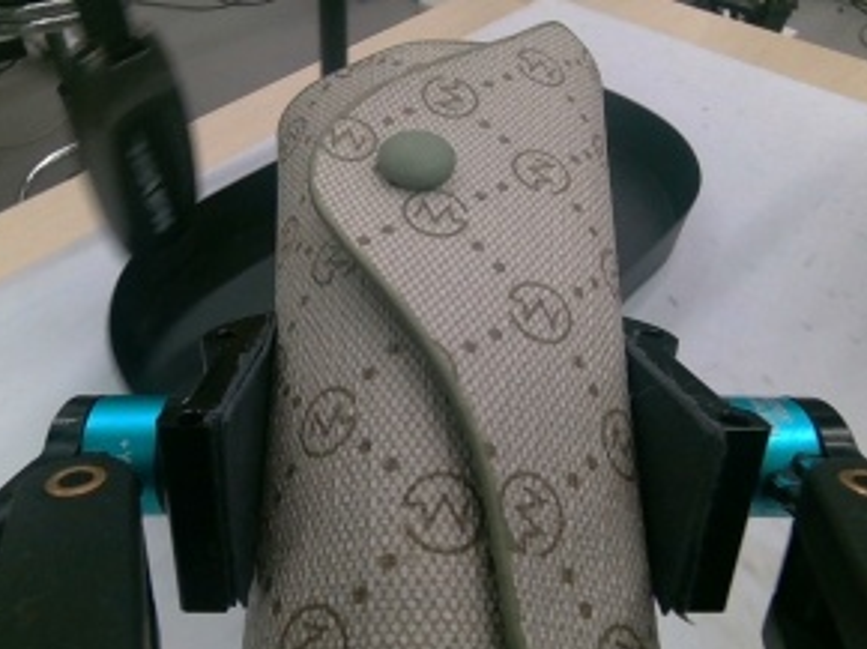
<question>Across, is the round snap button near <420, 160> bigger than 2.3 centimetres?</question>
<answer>No.</answer>
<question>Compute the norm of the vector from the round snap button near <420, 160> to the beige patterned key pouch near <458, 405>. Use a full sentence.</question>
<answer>The round snap button near <420, 160> and the beige patterned key pouch near <458, 405> sit about 36 millimetres from each other.</answer>
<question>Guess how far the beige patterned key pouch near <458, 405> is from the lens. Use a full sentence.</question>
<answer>The beige patterned key pouch near <458, 405> has a depth from the camera of 79 millimetres.</answer>
